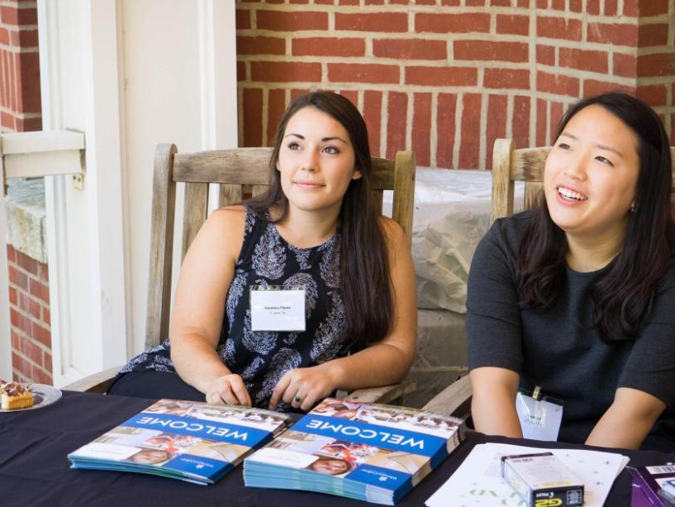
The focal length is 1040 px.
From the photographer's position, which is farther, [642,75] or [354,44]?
[354,44]

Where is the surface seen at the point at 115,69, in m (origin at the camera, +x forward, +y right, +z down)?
(2.96, -0.63, -0.52)

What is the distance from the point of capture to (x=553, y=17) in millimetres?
3114

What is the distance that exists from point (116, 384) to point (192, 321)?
0.20 m

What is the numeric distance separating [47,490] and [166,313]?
1.05 m

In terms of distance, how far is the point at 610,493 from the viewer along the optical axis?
137 cm

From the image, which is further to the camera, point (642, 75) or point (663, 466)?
point (642, 75)

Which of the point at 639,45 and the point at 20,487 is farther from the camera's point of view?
the point at 639,45

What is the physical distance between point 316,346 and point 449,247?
737mm

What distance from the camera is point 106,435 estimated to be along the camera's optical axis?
4.99 feet

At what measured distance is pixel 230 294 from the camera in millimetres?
2261

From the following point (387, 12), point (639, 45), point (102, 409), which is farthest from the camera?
point (387, 12)

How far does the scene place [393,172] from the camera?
7.60ft

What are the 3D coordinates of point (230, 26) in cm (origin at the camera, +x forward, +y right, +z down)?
(309, -32, -67)

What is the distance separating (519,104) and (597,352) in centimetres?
146

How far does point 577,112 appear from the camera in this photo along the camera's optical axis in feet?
6.39

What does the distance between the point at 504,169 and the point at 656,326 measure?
1.56 ft

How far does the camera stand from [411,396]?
9.55 feet

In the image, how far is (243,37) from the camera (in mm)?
3359

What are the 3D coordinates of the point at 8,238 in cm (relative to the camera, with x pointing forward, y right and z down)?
(390, -123, -6)

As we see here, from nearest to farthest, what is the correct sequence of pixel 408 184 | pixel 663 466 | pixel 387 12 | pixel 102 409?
pixel 663 466 < pixel 102 409 < pixel 408 184 < pixel 387 12

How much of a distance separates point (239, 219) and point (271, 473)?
995mm

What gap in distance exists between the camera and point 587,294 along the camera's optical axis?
6.38 feet
